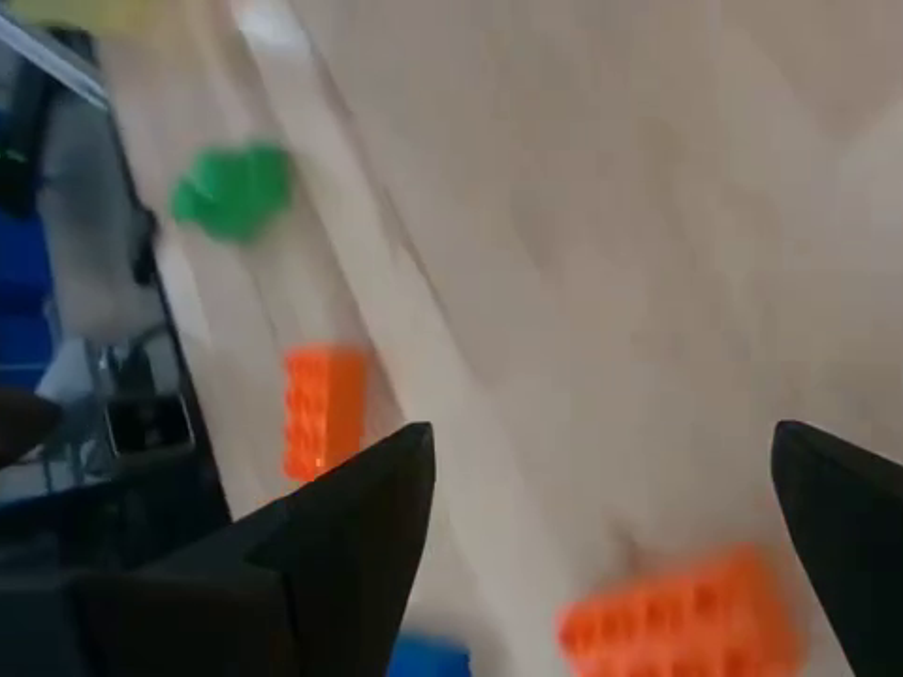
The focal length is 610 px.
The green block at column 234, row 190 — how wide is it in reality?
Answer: 6.4 cm
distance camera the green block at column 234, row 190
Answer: 29.9 cm
